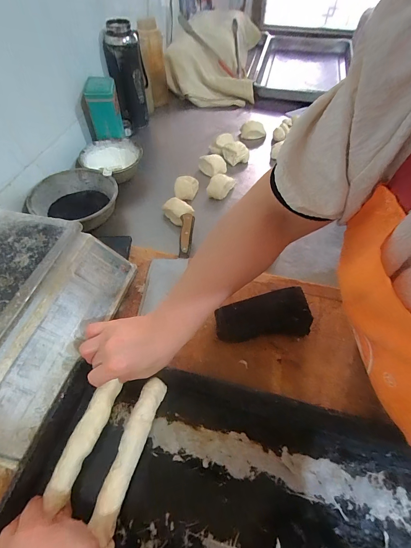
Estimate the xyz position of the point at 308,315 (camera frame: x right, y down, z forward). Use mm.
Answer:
(169, 68, 448)

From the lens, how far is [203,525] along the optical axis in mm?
320

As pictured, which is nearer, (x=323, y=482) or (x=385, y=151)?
(x=385, y=151)

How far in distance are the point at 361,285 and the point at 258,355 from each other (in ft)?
0.762

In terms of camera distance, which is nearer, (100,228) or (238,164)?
(100,228)

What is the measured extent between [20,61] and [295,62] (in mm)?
1212

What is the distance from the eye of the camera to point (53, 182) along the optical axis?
0.676 m

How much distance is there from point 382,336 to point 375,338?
1.3 cm

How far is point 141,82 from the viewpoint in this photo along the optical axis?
846mm

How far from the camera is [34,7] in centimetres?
93.2

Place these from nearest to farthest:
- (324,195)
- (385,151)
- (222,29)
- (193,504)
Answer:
(385,151) < (324,195) < (193,504) < (222,29)

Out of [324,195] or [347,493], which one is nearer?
[324,195]

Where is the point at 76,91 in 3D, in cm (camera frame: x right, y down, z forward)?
(-68.5, -96.2, 148.2)

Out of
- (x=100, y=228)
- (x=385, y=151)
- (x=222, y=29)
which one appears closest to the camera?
(x=385, y=151)

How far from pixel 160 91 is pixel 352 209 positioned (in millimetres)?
901

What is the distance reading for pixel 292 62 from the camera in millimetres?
1221

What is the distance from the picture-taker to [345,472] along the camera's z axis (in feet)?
1.144

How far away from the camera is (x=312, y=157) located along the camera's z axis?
0.276m

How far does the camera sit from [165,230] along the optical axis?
2.270ft

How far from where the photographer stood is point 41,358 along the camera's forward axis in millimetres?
377

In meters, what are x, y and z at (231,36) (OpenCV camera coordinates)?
(0.102, -0.931, 1.116)

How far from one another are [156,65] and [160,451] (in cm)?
104.3

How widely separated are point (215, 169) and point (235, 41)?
743 mm
